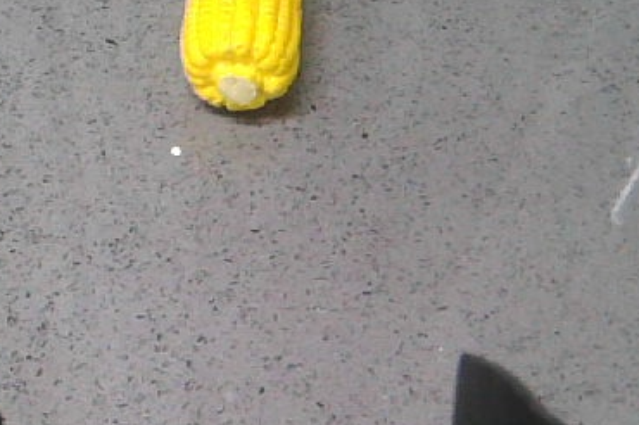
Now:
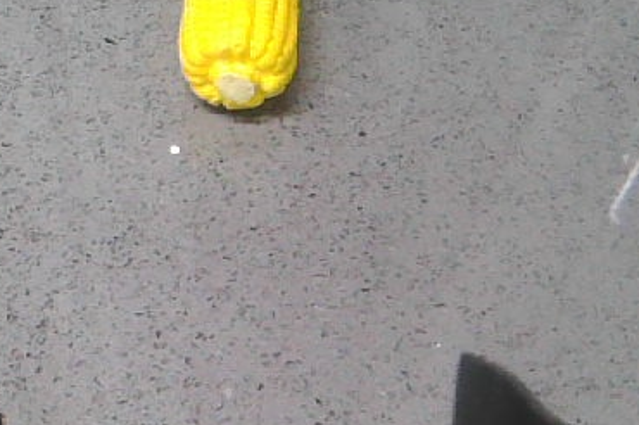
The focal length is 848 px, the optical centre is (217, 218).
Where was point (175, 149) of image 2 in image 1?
[176, 151]
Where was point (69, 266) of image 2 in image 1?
[70, 268]
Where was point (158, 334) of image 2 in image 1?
[159, 337]
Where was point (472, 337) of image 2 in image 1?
[474, 341]
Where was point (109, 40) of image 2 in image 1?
[111, 41]
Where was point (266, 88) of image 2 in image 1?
[269, 90]
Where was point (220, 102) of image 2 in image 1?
[222, 104]
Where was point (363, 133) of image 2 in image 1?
[365, 135]
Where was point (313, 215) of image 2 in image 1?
[315, 217]
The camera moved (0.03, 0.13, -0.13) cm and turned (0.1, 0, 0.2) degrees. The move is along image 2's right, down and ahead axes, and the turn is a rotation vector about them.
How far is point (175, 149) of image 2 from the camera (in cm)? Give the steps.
Same point in image 1: (176, 151)
Lens distortion: small
With the camera's turn undone = (176, 151) rotated by (-0.1, 0, -0.2) degrees = (176, 153)
Parallax in y = 153 − 149 = 4 px, too small to triangulate
Depth by eye ≈ 36.3 cm
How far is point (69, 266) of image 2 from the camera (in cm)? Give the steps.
Same point in image 1: (70, 268)
Lens distortion: small
With the camera's turn undone = (70, 268) rotated by (-0.1, 0, -0.2) degrees = (70, 270)
Parallax in y = 270 − 266 = 4 px, too small to triangulate
Depth by eye ≈ 32.5 cm
